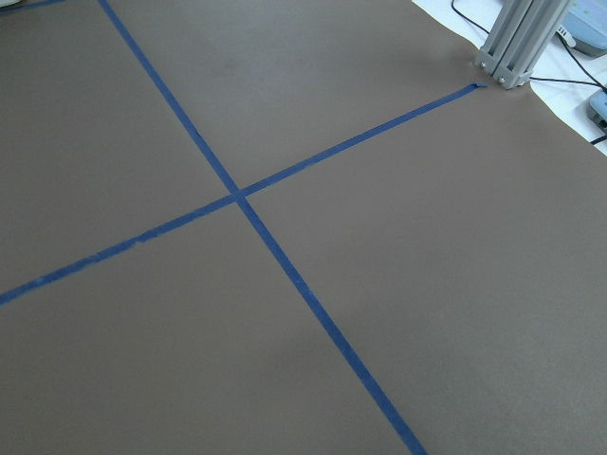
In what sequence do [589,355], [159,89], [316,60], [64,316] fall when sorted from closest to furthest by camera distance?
[64,316], [589,355], [159,89], [316,60]

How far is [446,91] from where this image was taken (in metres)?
0.547

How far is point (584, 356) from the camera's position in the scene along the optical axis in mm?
375

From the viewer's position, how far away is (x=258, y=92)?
1.689 feet

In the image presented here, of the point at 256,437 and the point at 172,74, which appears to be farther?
the point at 172,74

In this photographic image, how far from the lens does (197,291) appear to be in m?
0.373

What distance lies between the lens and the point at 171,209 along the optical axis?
416 mm

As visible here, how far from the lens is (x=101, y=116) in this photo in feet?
1.550

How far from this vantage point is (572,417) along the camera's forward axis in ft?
1.135

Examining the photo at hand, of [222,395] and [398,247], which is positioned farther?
[398,247]

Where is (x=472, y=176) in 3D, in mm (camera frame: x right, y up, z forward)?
(182, 53, 475)

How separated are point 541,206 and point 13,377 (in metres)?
0.502

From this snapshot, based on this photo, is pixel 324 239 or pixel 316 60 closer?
pixel 324 239

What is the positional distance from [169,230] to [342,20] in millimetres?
398

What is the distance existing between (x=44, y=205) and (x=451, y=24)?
75.7 cm

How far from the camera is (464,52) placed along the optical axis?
0.595 m

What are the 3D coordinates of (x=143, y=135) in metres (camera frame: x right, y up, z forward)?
(-0.170, 0.096, 0.463)

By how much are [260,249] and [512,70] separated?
15.35 inches

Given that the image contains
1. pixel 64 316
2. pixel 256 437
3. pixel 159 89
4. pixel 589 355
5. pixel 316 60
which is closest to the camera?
pixel 256 437

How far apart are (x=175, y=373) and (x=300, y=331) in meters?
0.102

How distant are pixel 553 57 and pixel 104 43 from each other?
2.435 feet

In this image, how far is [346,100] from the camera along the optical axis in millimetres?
521

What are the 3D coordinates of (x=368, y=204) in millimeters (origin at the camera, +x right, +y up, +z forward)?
(64, 22, 441)
